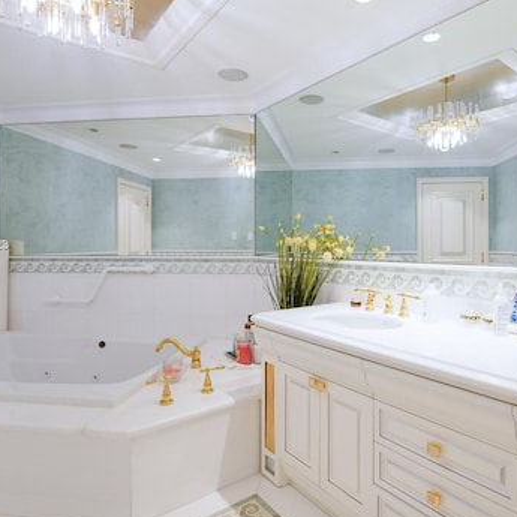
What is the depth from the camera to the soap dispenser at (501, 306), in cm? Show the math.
Edges: (502, 283), (501, 334)
Real span across the line of sight ≈ 18.5 cm
Span in pixels = √((502 − 501)² + (334 − 283)²) = 51 px
Focal length ≈ 380 px
Depth = focal length × real span ÷ span in pixels = 380 × 18.5 ÷ 51 = 137.8 cm
